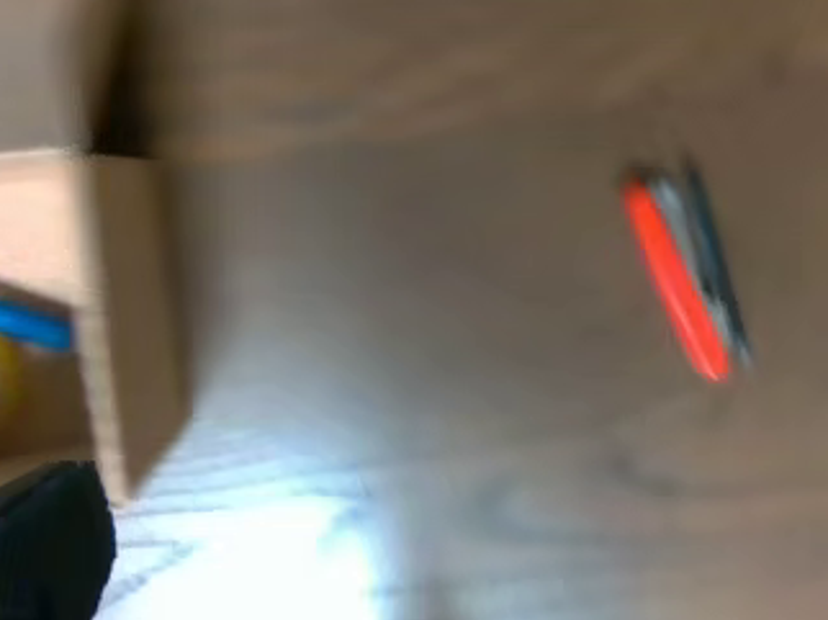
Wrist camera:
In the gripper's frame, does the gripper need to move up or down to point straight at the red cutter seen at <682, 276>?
The gripper should go down.
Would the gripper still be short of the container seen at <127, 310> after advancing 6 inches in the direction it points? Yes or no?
Yes
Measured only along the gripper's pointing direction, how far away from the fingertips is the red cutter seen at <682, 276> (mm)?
Close to 298 millimeters.
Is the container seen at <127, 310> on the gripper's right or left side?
For the container seen at <127, 310>, it's left.
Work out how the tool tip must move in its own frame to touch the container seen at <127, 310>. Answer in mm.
It's 160 millimeters left, 106 millimeters down and 221 millimeters forward in the gripper's frame.
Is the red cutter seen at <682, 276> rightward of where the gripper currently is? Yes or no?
Yes
